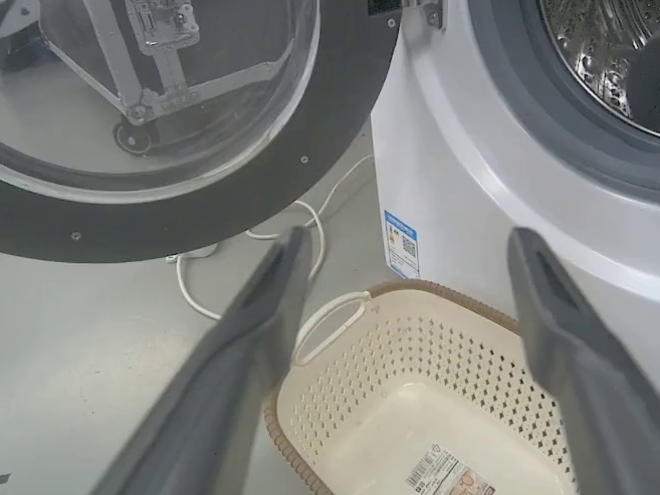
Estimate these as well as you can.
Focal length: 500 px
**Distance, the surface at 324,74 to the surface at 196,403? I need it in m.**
Best guess: 0.405 m.

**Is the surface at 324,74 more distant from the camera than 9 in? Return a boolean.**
true

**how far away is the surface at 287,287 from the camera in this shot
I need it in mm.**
The camera is 94 mm from the surface at 287,287.

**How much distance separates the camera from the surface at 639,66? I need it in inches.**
Close to 19.6 in.

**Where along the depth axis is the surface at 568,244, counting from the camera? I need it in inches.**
17.2 in from the camera.

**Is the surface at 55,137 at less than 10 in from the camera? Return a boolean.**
false

